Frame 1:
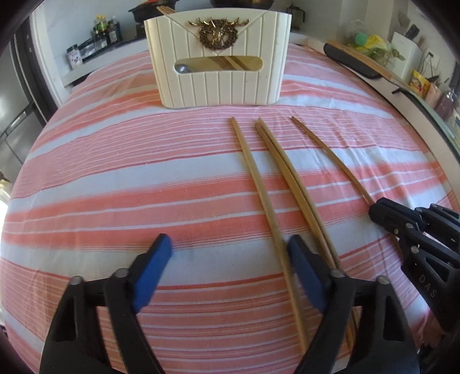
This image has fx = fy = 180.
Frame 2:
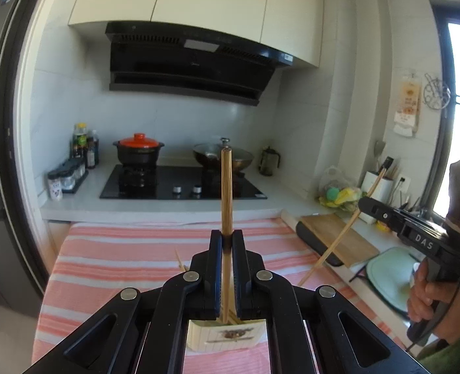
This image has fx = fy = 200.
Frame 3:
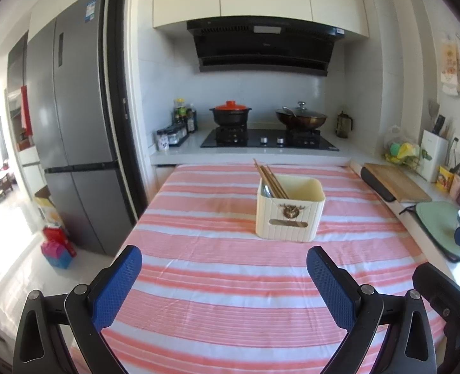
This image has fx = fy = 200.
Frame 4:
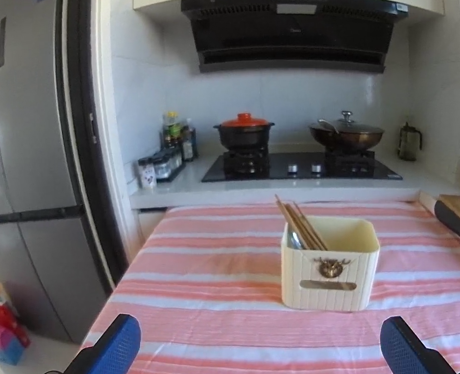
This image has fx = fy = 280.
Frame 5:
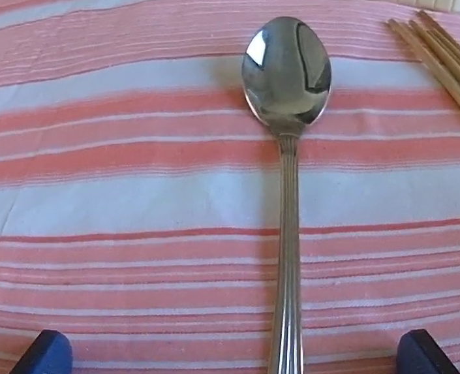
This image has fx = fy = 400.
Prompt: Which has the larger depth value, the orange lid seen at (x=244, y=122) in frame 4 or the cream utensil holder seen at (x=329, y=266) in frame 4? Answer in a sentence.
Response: The orange lid is the farther one.

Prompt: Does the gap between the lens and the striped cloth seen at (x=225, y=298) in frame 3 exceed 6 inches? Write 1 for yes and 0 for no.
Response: 1

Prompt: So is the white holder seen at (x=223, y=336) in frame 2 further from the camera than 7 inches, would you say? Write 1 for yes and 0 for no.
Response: 1

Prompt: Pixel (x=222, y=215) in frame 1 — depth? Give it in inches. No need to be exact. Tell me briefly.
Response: About 5 inches.

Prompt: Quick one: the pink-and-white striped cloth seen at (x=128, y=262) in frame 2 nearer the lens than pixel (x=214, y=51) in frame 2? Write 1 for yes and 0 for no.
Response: 1

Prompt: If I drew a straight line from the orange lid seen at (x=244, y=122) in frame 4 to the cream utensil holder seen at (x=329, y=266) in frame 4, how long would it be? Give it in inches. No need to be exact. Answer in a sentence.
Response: That's roughly 32 inches.

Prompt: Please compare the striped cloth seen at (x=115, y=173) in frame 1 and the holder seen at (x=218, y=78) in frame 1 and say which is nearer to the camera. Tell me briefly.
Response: The striped cloth, I think.

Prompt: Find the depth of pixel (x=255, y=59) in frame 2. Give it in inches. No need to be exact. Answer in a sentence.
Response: I'd say 35 inches.

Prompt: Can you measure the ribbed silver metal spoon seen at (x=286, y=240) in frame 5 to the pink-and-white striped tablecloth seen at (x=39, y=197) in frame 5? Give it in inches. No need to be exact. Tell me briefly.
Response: 4 inches or so.

